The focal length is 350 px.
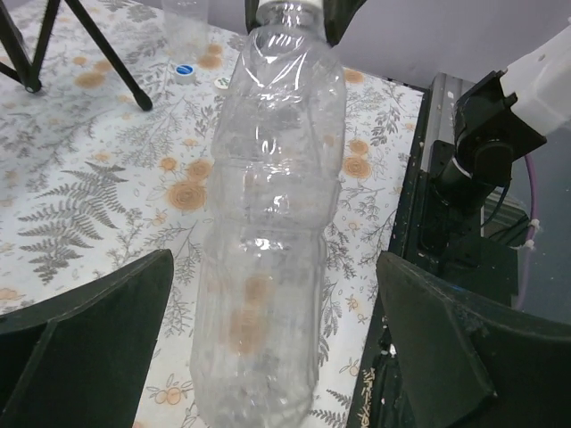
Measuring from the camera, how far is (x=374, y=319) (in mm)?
349

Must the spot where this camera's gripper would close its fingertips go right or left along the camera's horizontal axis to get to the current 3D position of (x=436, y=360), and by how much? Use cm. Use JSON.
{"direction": "right", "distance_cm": 4.4}

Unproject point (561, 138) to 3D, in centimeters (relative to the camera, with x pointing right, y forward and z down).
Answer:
(45.7, 55.7, -12.7)

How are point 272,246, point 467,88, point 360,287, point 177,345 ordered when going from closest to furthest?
1. point 272,246
2. point 177,345
3. point 360,287
4. point 467,88

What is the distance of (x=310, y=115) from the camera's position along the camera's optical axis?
0.432ft

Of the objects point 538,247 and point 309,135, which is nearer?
point 309,135

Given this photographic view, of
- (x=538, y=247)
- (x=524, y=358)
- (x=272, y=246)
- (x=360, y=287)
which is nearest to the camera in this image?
(x=524, y=358)

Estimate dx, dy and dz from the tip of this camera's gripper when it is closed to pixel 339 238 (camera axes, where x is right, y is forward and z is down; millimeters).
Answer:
(70, 244, 6)

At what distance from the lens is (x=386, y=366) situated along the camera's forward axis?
32.2 cm

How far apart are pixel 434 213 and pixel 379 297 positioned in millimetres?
136

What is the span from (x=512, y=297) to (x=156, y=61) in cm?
58.6

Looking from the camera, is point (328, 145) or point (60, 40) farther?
point (60, 40)

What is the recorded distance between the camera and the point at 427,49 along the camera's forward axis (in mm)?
599

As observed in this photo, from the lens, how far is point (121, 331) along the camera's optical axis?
4.09 inches

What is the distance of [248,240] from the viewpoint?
13.5 centimetres

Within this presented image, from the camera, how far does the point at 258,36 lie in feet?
0.48

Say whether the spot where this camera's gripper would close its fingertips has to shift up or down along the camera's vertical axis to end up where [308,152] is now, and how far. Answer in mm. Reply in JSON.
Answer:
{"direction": "up", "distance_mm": 42}

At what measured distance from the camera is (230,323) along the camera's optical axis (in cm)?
14.2

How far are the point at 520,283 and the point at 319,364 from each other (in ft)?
0.83

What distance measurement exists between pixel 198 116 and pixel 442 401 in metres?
0.47

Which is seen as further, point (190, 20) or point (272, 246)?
point (190, 20)

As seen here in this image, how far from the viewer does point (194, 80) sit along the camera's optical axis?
0.53 m

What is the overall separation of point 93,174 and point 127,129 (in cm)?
8.4

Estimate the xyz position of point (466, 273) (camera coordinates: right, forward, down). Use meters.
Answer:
(0.209, 0.387, 0.062)

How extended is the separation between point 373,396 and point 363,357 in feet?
0.11

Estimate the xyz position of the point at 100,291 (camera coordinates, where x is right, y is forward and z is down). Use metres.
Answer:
(-0.050, 0.098, 0.021)

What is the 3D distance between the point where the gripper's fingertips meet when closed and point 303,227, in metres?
0.02
